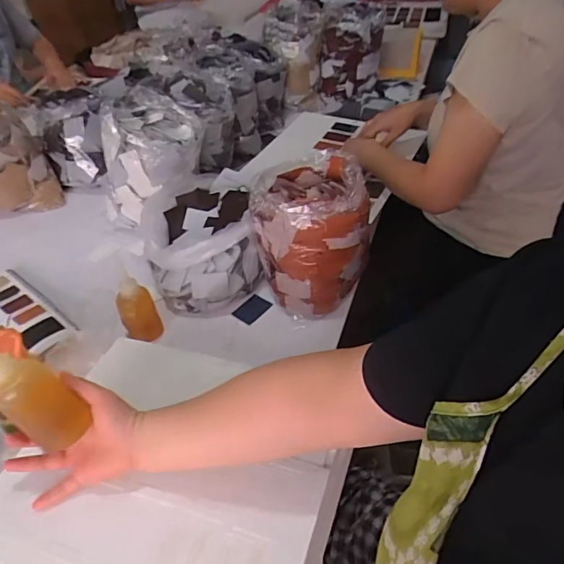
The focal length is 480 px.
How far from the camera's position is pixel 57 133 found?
1.156 meters

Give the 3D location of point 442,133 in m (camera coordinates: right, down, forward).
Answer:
(0.271, -0.252, 0.816)

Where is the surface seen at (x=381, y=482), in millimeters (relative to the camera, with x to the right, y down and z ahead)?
(148, 299, 717)

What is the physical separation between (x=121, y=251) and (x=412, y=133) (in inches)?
29.29

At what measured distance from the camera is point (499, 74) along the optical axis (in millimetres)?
765

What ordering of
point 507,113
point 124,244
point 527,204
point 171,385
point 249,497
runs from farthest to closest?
point 124,244 → point 527,204 → point 507,113 → point 171,385 → point 249,497

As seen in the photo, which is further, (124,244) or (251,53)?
(251,53)

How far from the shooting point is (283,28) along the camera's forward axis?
1.329 meters

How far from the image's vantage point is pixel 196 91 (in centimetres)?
119.0

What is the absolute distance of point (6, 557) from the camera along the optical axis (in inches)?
18.97

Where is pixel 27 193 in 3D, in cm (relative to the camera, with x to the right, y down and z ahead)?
(-61.3, -21.3, 115.7)

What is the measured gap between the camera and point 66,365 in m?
0.759

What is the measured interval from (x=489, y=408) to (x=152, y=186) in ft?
2.707

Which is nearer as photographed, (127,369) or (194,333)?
(127,369)

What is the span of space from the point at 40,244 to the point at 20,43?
105.6cm

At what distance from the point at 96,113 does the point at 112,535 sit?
971mm

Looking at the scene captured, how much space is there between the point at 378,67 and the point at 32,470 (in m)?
1.414

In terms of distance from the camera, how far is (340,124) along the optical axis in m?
1.305

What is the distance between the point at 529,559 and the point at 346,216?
1.861 feet

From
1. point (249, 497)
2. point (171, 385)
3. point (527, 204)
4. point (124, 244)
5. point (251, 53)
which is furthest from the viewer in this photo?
point (251, 53)

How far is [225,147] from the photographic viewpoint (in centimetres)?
115.5

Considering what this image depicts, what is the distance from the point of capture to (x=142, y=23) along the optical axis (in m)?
1.845

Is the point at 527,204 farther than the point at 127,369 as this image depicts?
Yes
